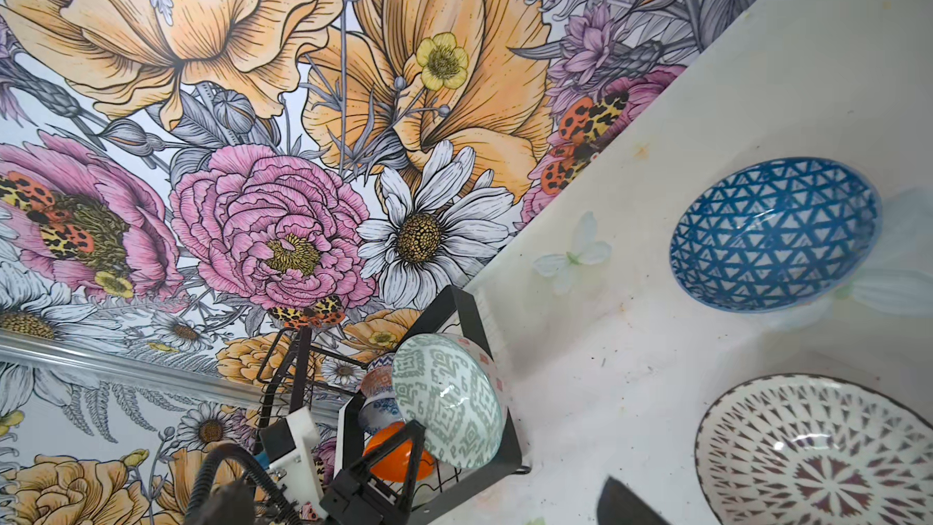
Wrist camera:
- Please say distance from gripper finger tip until the dark blue geometric bowl near column 782, row 229.
- 0.373 meters
- Please estimate how far the black-white lattice bowl near column 813, row 453 lies ahead of the gripper tips along its pointing axis.
- 0.113 meters
- Should the TCP slide left or right to align with the black-white lattice bowl near column 813, row 453?
- right
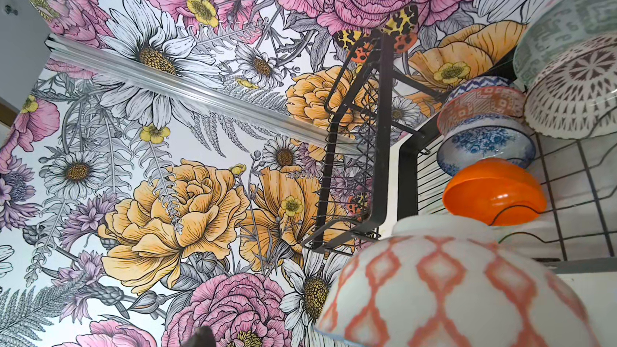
- Please say distance from gripper finger tip until the orange bowl near column 490, row 193.
- 0.358 meters
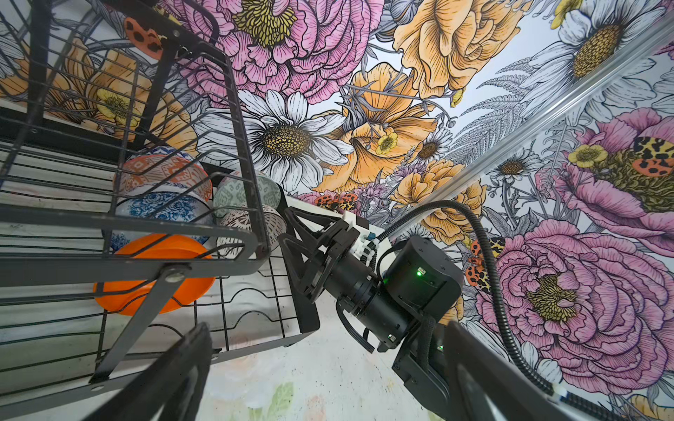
- Please say distance from gripper finger tip until the dish rack near column 76, row 349.
- 0.293 meters
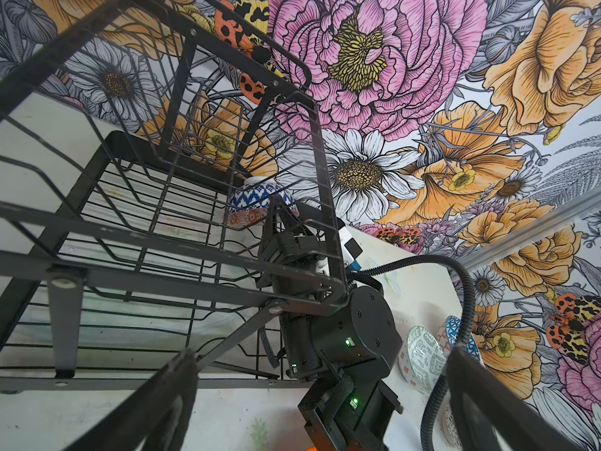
- Please say distance from gripper finger tip until the dish rack near column 134, row 272.
- 0.094 meters
